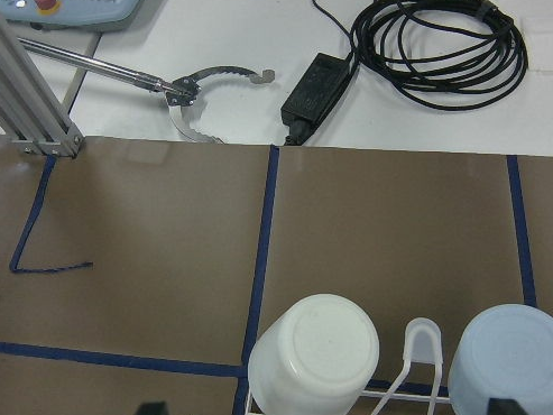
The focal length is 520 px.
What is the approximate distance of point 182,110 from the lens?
0.69 meters

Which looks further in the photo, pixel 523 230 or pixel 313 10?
pixel 313 10

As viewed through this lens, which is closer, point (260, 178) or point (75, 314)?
point (75, 314)

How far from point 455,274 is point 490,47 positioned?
1.213ft

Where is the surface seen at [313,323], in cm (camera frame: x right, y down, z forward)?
(2.0, 6.4, 28.5)

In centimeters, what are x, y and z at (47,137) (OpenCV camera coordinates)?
(-23.7, -7.3, 54.8)

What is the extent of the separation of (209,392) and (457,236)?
0.26 meters

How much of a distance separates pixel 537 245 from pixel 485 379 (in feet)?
0.80

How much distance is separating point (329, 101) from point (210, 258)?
0.27 metres

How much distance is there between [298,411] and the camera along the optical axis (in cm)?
29.1

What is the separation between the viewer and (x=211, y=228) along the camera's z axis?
1.674ft

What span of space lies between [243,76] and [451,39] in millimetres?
285

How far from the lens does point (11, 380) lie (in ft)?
1.48

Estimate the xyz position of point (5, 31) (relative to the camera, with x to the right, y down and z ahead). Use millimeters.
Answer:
(-227, -147, 445)

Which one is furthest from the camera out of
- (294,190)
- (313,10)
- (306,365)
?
(313,10)

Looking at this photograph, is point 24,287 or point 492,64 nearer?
point 24,287

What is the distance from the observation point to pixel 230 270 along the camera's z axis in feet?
1.59

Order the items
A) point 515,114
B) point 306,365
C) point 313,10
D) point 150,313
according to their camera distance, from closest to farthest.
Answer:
point 306,365 < point 150,313 < point 515,114 < point 313,10

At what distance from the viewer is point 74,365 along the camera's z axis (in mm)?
454

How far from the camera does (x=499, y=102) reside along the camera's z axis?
2.135 feet

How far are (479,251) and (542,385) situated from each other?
8.73 inches

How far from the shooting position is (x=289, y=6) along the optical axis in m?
0.78

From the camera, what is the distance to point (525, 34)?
705 millimetres
